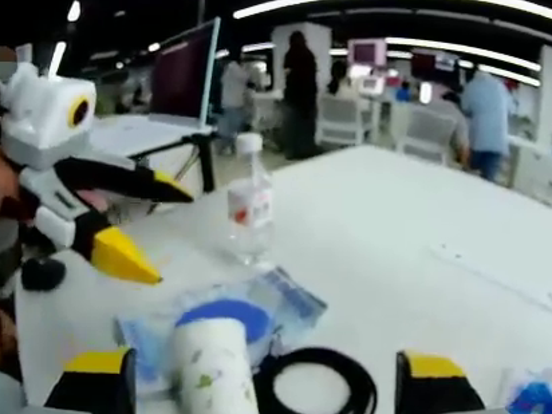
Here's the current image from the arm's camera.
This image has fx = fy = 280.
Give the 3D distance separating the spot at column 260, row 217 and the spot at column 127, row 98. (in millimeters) Approximately 4841 mm.
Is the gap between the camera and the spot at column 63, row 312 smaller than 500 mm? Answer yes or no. Yes.
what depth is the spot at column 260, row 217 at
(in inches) Approximately 14.4 in.
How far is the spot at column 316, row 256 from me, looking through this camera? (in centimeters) Approximately 41.4 cm.
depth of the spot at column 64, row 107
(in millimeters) Approximately 156 mm.
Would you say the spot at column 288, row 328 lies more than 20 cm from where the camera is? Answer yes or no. Yes.
